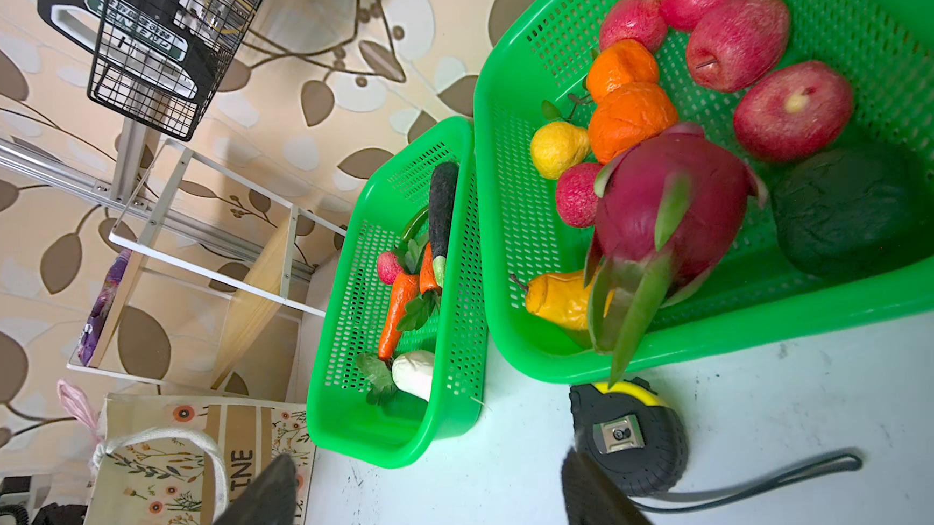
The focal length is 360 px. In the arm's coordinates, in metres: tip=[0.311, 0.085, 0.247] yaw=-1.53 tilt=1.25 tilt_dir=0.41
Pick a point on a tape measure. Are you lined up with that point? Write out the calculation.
Tape measure: at (630, 432)
Spot straight below the gripper: (703, 510)
Gap right in the picture: about -0.018 m
Gap up in the picture: about 0.042 m
Picture right, in the arm's axes = (cos(yaw), sin(yaw)) = (cos(-1.53), sin(-1.53)) = (0.041, -0.999)
Picture up, in the arm's axes = (-sin(yaw), cos(yaw)) = (0.999, 0.041)
Move = gap right * picture right + gap up * picture up = -0.018 * (0.041, -0.999) + 0.042 * (0.999, 0.041) = (0.041, 0.020) m
New position = tip + move = (0.311, 0.085) + (0.041, 0.020) = (0.352, 0.105) m
Distance to move = sqrt(0.041^2 + 0.020^2) = 0.046 m
Lined up (within 0.02 m)? 0.046 >= 0.02, so no
